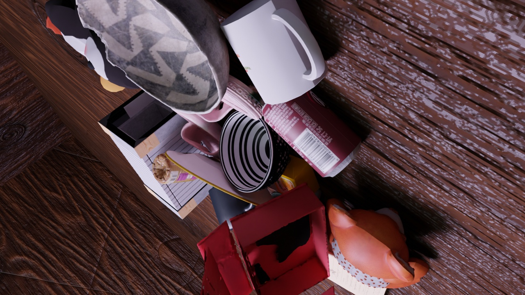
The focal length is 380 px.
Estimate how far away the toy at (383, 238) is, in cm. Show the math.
Opposite edges: (333, 198), (387, 288)
True size ≈ 14.5 cm
Size in pixels = sqrt((387 - 333)^2 + (288 - 198)^2) = 105 px
Distance from the camera = focal length * true size / size in pixels = 380 * 14.5 / 105 = 52.5 cm
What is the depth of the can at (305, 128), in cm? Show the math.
Opposite edges: (265, 104), (337, 174)
True size ≈ 11.8 cm
Size in pixels = sqrt((337 - 265)^2 + (174 - 104)^2) = 100 px
Distance from the camera = focal length * true size / size in pixels = 380 * 11.8 / 100 = 44.8 cm
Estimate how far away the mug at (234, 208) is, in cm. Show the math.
Opposite edges: (218, 222), (254, 205)
True size ≈ 8.5 cm
Size in pixels = sqrt((254 - 218)^2 + (222 - 205)^2) = 40 px
Distance from the camera = focal length * true size / size in pixels = 380 * 8.5 / 40 = 80.8 cm
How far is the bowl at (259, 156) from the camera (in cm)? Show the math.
Opposite edges: (241, 112), (241, 192)
True size ≈ 11.9 cm
Size in pixels = 192 - 112 = 80 px
Distance from the camera = focal length * true size / size in pixels = 380 * 11.9 / 80 = 56.5 cm
